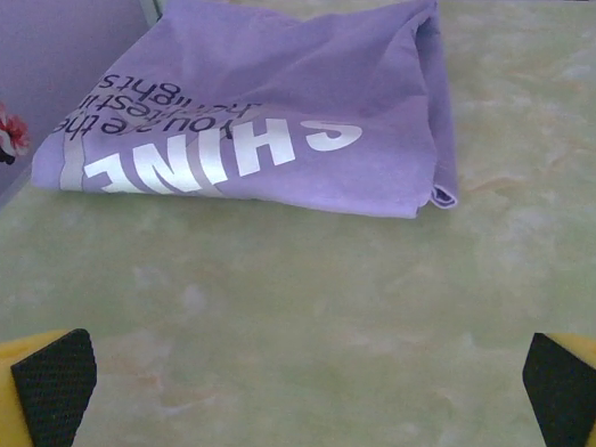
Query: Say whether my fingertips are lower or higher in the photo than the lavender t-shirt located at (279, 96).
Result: Lower
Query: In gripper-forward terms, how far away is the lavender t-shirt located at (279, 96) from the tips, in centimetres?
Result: 19.1 cm
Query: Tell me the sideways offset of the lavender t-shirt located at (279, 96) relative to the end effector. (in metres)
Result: Left: 0.018 m
